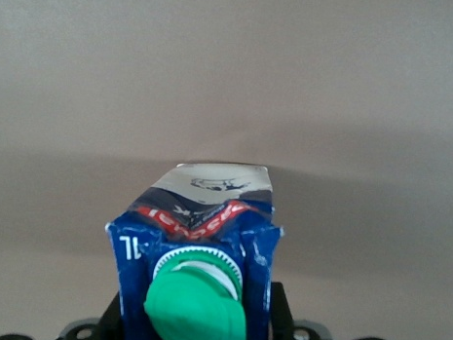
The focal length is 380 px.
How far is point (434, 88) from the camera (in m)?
0.309
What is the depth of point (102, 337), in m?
0.115
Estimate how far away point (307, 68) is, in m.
0.304
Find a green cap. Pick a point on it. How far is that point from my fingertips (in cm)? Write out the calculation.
Where the fingertips would meet: pixel (205, 302), depth: about 16.4 cm
Green cap: pixel (194, 309), depth: about 11.9 cm
Ahead = object depth - fingertip depth = 11.9 - 16.4 = -4.5 cm
Right of the fingertips: about -0.1 cm
Down from the fingertips: about -1.4 cm
Distance = sqrt(ahead^2 + right^2 + down^2) = sqrt((-4.5)^2 + (-0.1)^2 + (-1.4)^2) = 4.7 cm
